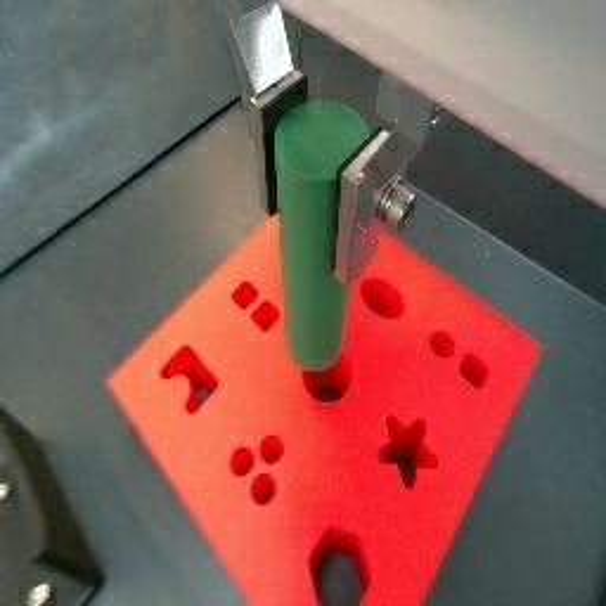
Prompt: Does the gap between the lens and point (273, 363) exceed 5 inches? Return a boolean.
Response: true

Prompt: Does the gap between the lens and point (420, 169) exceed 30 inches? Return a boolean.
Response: false

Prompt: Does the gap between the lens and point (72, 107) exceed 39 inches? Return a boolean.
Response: false

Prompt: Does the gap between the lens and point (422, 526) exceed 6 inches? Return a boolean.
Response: true

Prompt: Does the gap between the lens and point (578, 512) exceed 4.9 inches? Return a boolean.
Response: true

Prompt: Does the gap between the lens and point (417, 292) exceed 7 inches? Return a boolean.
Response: true

